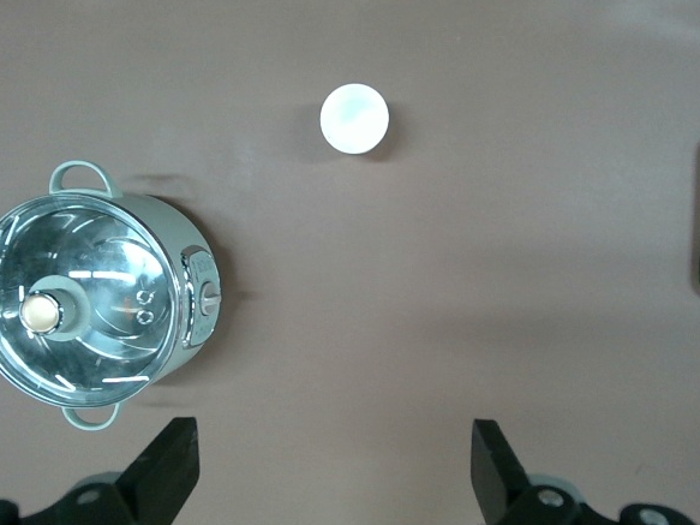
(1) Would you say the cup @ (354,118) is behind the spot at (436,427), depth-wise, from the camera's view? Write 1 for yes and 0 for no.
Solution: 0
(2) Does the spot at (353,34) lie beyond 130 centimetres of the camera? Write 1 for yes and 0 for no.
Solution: 0
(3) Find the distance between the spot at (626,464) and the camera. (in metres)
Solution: 0.621 metres
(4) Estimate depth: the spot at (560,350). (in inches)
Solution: 24.1 inches
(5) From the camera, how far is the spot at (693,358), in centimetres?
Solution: 60.0 centimetres
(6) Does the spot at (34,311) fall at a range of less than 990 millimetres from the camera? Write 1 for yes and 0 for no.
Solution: 1
